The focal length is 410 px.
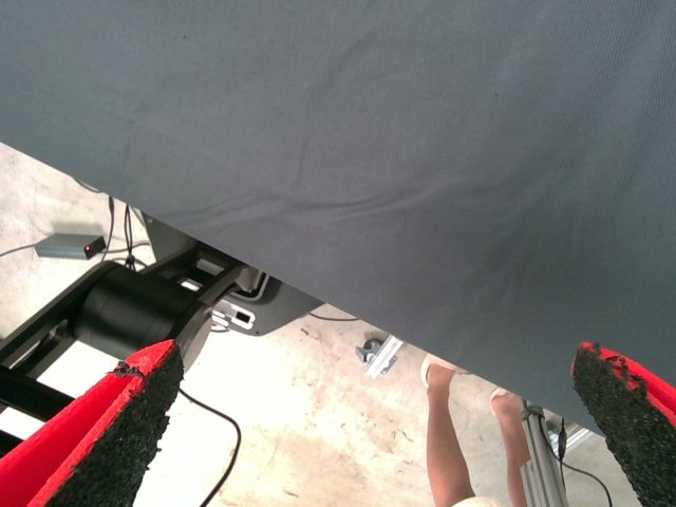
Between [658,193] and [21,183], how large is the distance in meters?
1.515

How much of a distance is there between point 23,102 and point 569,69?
34.4 cm

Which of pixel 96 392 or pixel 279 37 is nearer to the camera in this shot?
pixel 96 392

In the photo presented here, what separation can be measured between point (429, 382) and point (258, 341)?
580 millimetres

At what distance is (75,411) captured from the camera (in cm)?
6.9

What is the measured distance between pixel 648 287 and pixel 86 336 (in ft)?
1.976

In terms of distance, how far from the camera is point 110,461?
0.223 feet

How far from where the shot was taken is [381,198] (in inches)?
10.08

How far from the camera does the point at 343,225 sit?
27.0 centimetres

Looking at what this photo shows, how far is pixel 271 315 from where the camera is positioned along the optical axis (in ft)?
3.194

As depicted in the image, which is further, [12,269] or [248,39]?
[12,269]

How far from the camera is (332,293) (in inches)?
11.67

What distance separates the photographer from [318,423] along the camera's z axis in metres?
1.489

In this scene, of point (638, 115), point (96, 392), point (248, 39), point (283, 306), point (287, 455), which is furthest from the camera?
point (287, 455)

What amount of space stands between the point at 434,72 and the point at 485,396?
1289 mm

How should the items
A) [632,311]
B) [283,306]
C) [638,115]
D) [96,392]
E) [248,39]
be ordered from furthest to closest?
[283,306] > [632,311] > [248,39] > [638,115] > [96,392]

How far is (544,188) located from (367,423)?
54.91 inches

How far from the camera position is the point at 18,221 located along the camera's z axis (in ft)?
4.107

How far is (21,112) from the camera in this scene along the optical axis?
0.921 feet

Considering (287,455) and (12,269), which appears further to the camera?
(287,455)

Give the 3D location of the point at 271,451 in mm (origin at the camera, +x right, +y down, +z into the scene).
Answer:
(-285, 800, 1581)

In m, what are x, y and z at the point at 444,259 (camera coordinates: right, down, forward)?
(0.065, 0.008, 0.265)

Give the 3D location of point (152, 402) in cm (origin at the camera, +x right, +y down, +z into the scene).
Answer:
(-3.9, 3.1, 8.1)
